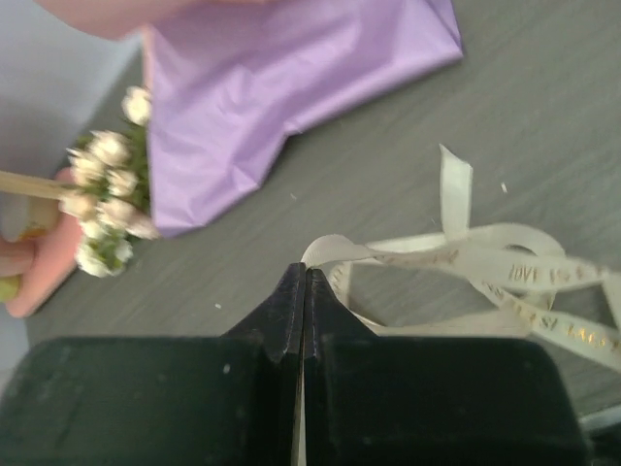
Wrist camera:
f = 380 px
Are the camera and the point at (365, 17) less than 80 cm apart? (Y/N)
Y.

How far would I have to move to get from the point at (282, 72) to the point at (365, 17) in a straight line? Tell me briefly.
Straight line: 9.8 cm.

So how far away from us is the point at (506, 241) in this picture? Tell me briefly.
Roughly 30.1 cm from the viewpoint.

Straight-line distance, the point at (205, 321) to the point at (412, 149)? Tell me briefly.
Looks like 33.1 cm.

